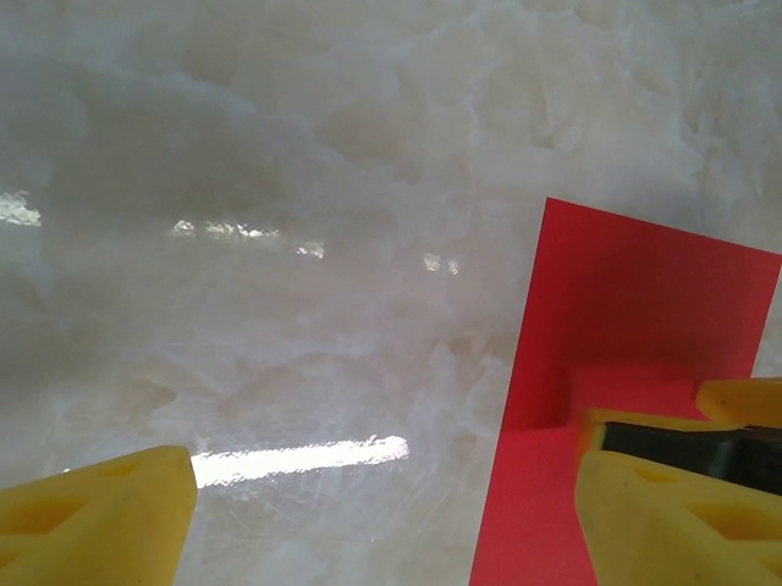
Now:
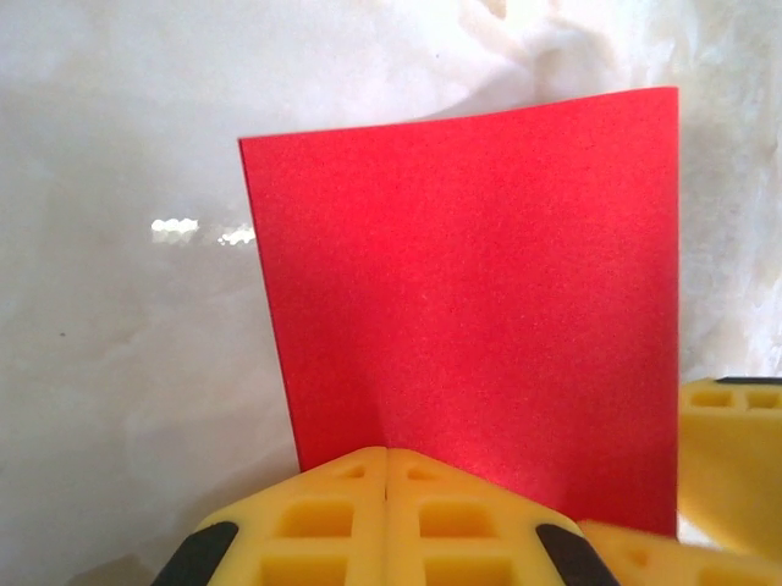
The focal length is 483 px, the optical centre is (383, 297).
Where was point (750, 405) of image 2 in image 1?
out of view
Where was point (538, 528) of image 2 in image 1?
on the gripper
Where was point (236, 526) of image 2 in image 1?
on the gripper
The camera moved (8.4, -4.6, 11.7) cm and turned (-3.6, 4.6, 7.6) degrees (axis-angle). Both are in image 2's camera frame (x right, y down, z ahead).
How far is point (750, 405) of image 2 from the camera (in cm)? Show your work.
Same point in image 1: out of view, so can't triangulate
Depth by eye ≈ 11.6 cm
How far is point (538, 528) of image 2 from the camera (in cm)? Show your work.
Same point in image 1: it moves with the camera, so can't triangulate
Depth by eye ≈ 6.3 cm
